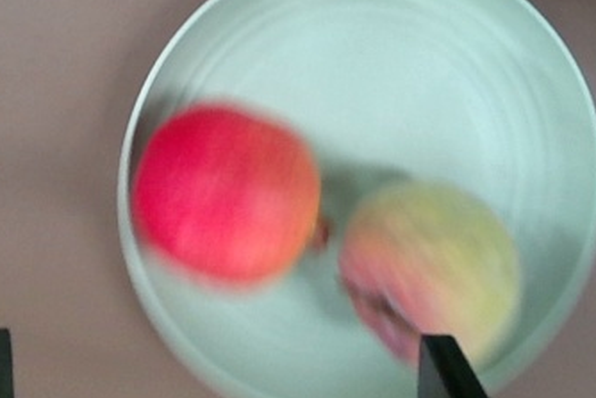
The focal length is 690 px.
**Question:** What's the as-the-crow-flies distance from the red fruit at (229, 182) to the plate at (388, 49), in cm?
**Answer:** 11.9

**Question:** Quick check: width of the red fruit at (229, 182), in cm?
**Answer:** 7.6

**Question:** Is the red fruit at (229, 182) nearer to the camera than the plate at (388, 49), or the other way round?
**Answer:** red fruit

